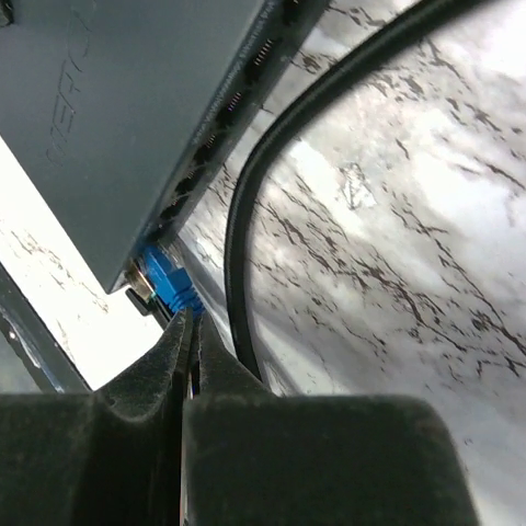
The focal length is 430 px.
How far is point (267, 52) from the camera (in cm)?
9.6
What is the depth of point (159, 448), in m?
0.05
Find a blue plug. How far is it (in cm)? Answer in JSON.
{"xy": [172, 284], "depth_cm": 15.4}
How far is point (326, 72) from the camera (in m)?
0.10
